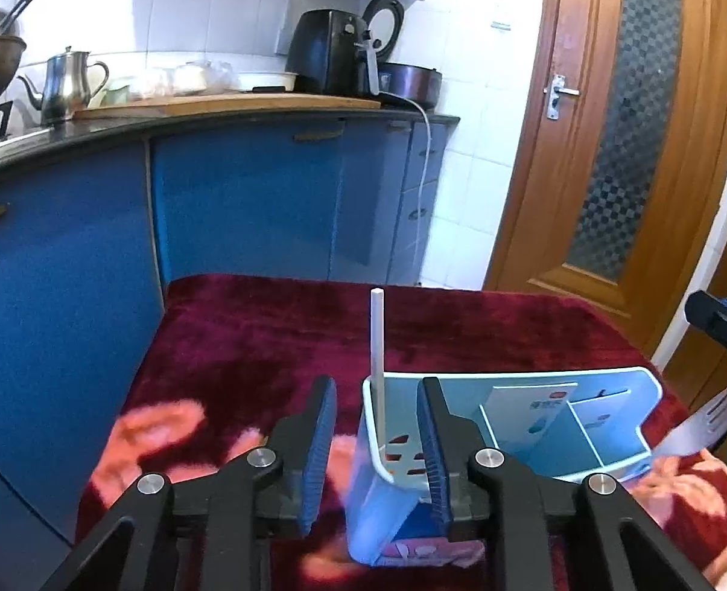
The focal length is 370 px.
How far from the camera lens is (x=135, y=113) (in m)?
0.389

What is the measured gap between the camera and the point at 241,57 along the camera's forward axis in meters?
0.958

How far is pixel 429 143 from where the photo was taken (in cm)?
122.1

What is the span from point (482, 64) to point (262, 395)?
1.430m

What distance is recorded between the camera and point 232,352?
1.077ft

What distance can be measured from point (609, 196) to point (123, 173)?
1467 millimetres

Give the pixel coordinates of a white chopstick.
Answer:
[376, 354]

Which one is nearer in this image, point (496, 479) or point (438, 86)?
point (496, 479)

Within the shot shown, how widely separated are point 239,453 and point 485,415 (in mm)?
171

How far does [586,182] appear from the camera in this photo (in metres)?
1.171

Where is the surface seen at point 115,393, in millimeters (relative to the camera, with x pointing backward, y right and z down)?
(-463, -379, 150)

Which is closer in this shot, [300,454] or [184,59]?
[300,454]

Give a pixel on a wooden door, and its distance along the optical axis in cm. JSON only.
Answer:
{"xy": [624, 119], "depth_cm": 99.9}

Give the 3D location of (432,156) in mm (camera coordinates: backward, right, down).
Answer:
(-1292, 250, -514)

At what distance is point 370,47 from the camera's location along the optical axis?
3.058 feet

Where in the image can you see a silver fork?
(702, 424)

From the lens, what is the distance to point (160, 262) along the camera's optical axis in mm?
483

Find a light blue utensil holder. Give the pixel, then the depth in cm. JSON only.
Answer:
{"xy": [569, 421], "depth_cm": 18.8}

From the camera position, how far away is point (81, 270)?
36.5cm

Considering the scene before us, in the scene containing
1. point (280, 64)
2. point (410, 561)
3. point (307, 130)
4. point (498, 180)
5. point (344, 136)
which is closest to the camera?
point (410, 561)

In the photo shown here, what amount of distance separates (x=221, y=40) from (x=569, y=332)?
1.150 meters
